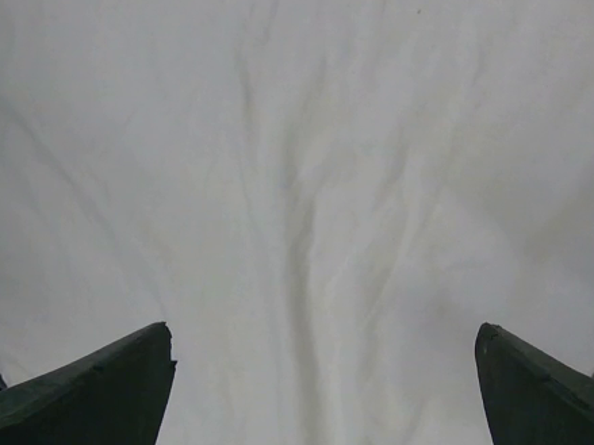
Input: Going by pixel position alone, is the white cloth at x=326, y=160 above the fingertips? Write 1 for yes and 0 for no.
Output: 1
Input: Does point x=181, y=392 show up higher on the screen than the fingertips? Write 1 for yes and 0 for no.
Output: 0
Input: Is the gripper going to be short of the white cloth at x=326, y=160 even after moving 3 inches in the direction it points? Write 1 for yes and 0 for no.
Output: 1
